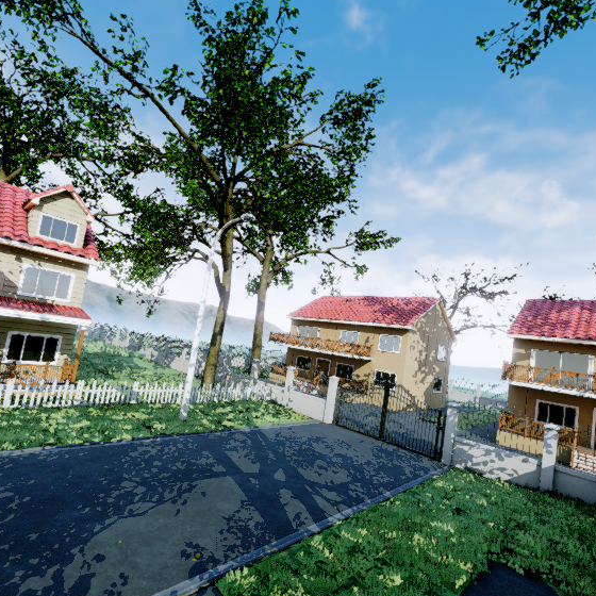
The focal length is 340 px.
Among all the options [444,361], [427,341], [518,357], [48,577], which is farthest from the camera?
[444,361]

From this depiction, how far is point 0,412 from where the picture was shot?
37.9 ft

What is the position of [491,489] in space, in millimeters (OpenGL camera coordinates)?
(6483, -6446, -11181)

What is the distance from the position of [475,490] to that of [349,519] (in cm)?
567

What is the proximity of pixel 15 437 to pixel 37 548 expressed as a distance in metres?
5.73

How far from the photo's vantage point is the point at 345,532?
7.41 meters

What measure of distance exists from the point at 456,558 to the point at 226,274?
60.4 feet

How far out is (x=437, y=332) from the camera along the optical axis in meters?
31.5

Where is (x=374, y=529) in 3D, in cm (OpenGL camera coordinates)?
(176, -537, -763)

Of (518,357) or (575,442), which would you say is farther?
(518,357)

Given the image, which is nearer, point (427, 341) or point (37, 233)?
point (37, 233)

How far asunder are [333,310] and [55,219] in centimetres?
2387

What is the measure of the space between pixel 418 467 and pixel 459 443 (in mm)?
2337

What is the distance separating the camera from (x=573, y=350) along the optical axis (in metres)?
20.1

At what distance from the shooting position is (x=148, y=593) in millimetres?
4923

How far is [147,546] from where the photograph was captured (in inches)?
234

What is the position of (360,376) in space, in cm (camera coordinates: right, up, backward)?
(537, -685, -2913)

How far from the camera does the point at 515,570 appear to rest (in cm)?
686

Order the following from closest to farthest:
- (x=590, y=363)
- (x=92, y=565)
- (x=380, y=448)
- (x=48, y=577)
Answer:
1. (x=48, y=577)
2. (x=92, y=565)
3. (x=380, y=448)
4. (x=590, y=363)

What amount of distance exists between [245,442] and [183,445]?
2.40 m

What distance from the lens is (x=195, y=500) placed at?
25.7ft

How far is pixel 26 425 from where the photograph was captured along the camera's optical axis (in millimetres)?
10494

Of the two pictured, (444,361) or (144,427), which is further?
(444,361)
